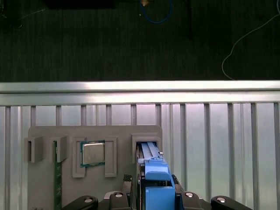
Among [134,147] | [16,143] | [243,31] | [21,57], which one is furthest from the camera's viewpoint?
[243,31]

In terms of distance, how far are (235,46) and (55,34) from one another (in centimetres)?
115.3

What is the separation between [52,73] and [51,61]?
7.1 centimetres

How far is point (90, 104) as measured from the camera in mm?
275

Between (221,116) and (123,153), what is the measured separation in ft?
0.555

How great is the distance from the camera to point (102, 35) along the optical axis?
1.073 metres

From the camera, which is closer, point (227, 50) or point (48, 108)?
point (48, 108)

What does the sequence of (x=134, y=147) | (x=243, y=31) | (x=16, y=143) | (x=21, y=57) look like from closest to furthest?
(x=134, y=147) → (x=16, y=143) → (x=21, y=57) → (x=243, y=31)

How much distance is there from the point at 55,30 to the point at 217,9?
1.050m

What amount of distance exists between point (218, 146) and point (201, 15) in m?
1.100

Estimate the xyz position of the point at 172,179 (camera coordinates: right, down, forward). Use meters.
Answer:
(0.024, 0.053, 0.127)

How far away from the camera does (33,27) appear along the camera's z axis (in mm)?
1058

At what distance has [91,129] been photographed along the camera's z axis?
0.265 metres

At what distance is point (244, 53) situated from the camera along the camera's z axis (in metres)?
1.123

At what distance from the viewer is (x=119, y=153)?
0.265m

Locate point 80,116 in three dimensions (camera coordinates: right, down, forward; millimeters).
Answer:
(-94, 15, 273)

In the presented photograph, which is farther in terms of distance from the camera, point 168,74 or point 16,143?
point 168,74

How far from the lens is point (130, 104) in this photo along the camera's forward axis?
27.8 cm

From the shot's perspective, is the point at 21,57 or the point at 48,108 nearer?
the point at 48,108

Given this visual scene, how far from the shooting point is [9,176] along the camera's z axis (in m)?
0.265

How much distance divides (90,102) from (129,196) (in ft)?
0.629

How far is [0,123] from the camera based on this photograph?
0.267 metres

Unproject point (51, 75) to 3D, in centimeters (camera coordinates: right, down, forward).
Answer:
(-53.7, -19.5, 104.7)
